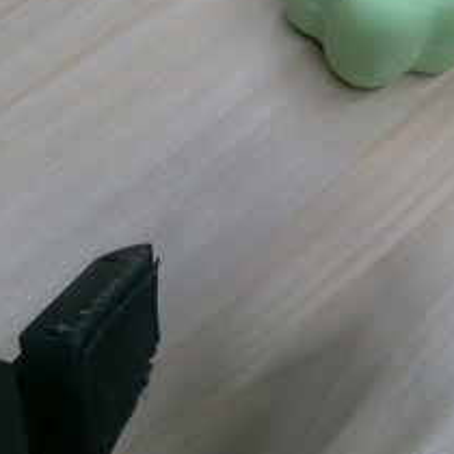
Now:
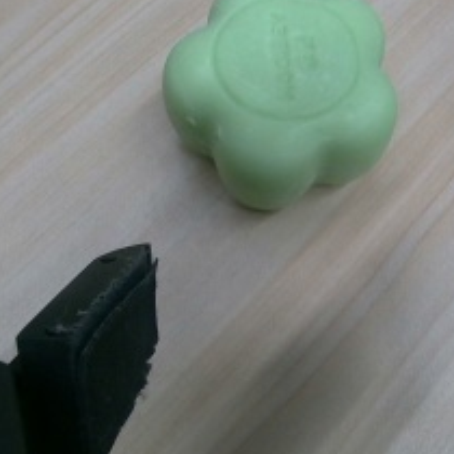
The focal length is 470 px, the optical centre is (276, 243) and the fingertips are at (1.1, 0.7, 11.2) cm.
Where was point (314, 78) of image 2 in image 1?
out of view
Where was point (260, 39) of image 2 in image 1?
out of view
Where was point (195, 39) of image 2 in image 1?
out of view
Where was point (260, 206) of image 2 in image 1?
[361, 82]
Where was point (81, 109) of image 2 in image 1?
out of view
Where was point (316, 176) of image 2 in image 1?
[422, 50]
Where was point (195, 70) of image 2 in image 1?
out of view
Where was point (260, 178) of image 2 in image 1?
[376, 35]
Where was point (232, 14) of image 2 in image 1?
out of view
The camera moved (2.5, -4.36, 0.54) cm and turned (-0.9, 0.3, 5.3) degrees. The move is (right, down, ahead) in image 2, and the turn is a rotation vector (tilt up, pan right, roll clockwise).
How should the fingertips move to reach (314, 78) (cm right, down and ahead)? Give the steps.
In image 1: out of view, so can't triangulate
Depth by eye ≈ 11.9 cm
Right of the camera = (x − centre x) × depth / focal length = (314 − 276) × 11.9 / 470 = 1.0 cm
Down from the camera = (y − centre y) × depth / focal length = (78 − 243) × 11.9 / 470 = -4.2 cm
From the fingertips = (right, down, depth) − fingertips = (1.0, -4.2, 11.9) − (1.1, 0.7, 11.2) = (-0.1, -4.9, 0.7) cm
Is that point where the fingertips would close? no
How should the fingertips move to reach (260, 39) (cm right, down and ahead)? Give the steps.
In image 1: out of view, so can't triangulate
Depth by eye ≈ 12.2 cm
Right of the camera = (x − centre x) × depth / focal length = (260 − 276) × 12.2 / 470 = -0.4 cm
Down from the camera = (y − centre y) × depth / focal length = (39 − 243) × 12.2 / 470 = -5.3 cm
From the fingertips = (right, down, depth) − fingertips = (-0.4, -5.3, 12.2) − (1.1, 0.7, 11.2) = (-1.5, -6.0, 1.0) cm
Is that point where the fingertips would close? no
